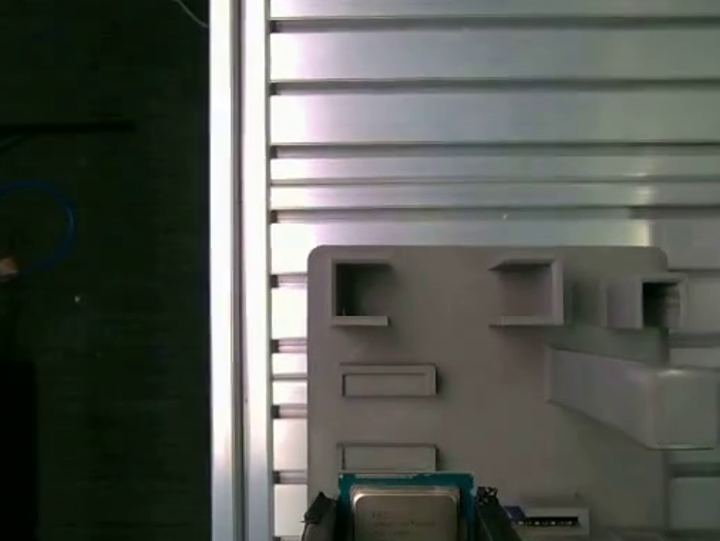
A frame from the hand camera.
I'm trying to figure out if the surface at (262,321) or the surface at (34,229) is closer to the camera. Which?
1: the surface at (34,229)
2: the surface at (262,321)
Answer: 2
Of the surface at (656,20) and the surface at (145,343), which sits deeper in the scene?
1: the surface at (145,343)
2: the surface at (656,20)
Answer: 1
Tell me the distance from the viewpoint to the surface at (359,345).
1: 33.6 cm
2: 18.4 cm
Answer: 1
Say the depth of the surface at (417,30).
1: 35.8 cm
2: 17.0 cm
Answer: 1
